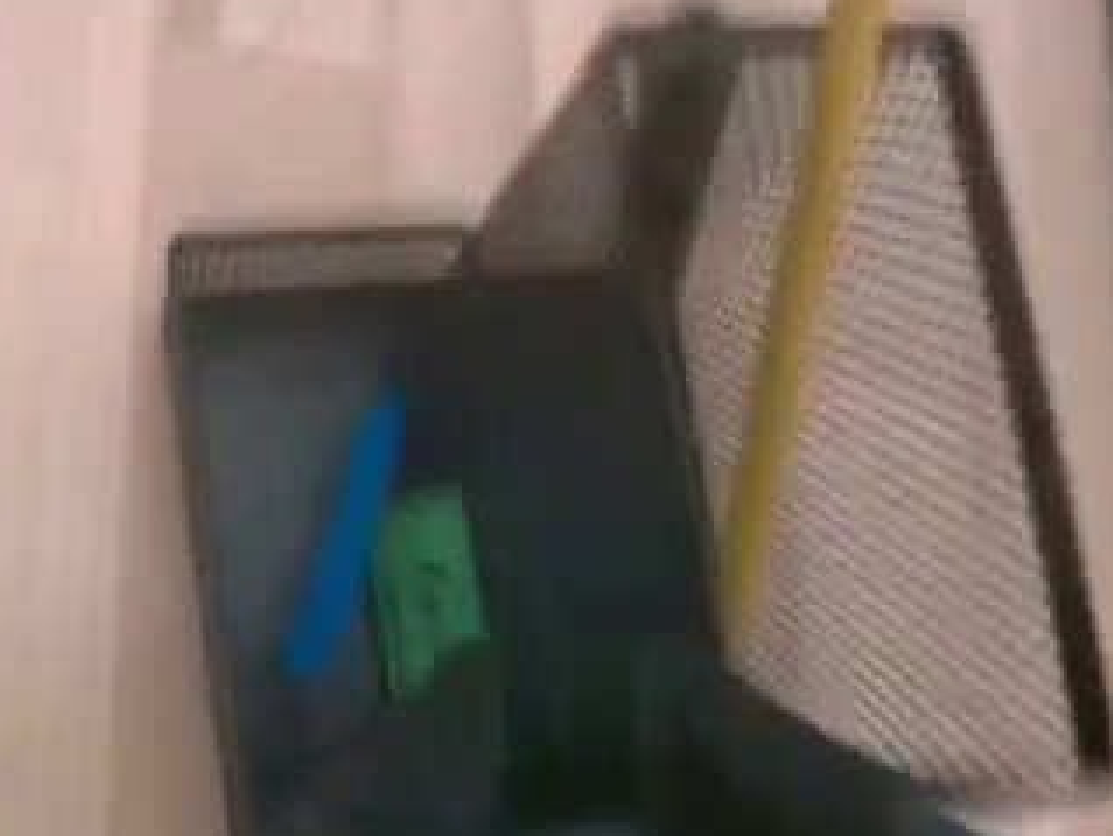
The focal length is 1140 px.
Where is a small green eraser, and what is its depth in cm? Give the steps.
Location: (428, 554)
Opposite edges: (374, 597), (478, 583)
Span in pixels = √((478 - 374)² + (597 - 583)²) = 105 px
True span ≈ 1.9 cm
Depth = focal length · true span / span in pixels = 1140 · 1.9 / 105 = 20.6 cm
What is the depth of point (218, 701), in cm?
20.9
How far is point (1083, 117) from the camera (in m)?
0.281
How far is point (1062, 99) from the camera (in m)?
0.280
